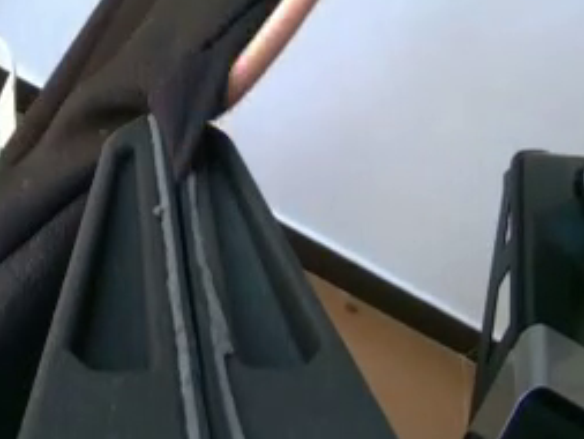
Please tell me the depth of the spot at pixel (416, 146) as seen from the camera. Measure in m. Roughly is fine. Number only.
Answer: 1.5
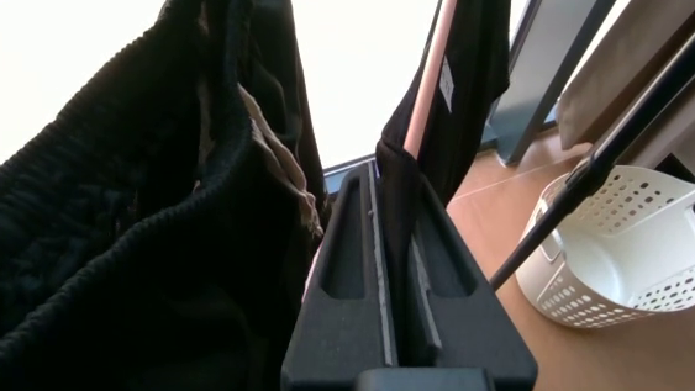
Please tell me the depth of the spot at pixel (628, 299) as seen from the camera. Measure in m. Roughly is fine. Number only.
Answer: 1.1
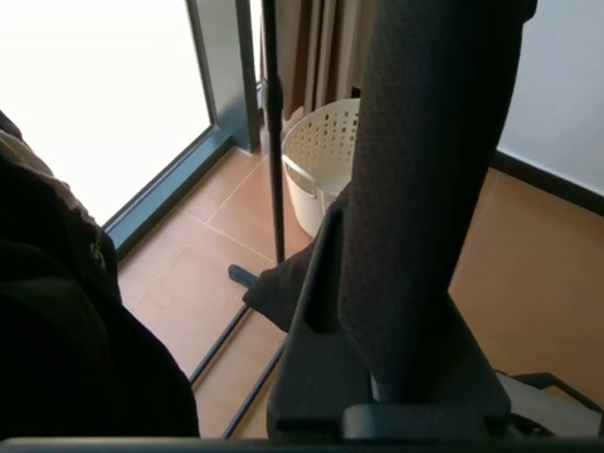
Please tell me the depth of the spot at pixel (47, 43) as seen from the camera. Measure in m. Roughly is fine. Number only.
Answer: 1.0
